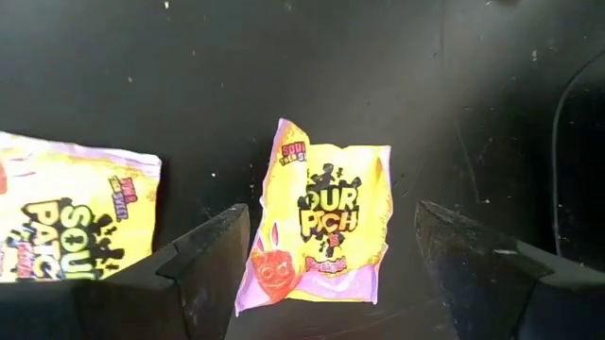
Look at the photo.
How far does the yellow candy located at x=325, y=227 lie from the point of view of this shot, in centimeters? 13.1 centimeters
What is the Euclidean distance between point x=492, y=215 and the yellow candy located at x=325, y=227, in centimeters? 9.7 centimeters
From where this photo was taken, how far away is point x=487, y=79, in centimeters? 16.1 centimeters
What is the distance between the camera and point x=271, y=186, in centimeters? 12.6 centimeters
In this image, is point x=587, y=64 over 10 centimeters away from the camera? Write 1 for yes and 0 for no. 1
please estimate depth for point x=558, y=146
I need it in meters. 0.168 meters
